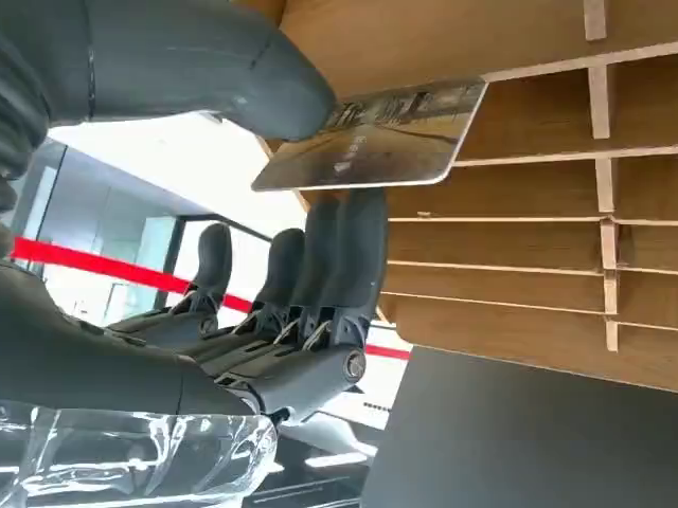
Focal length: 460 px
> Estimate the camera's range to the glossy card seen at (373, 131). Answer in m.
About 0.119 m
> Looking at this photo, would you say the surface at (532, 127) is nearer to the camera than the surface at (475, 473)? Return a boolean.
True
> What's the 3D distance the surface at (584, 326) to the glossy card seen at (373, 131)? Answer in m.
About 0.135 m
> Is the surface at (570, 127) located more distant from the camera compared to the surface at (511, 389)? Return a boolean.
False
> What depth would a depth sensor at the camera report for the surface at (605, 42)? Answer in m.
About 0.099 m
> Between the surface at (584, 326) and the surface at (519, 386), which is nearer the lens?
The surface at (584, 326)
